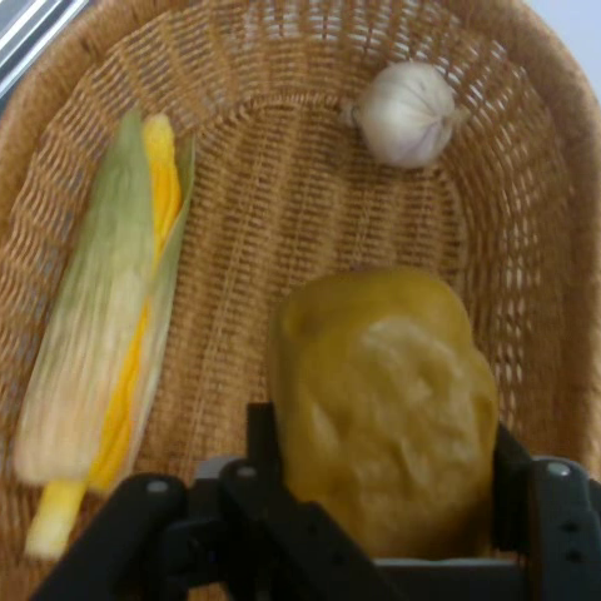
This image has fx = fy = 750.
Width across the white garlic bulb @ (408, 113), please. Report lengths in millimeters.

45 mm.

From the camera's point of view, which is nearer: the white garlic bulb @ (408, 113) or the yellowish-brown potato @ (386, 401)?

The yellowish-brown potato.

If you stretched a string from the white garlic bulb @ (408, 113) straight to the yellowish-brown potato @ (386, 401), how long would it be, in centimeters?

22.8 cm.

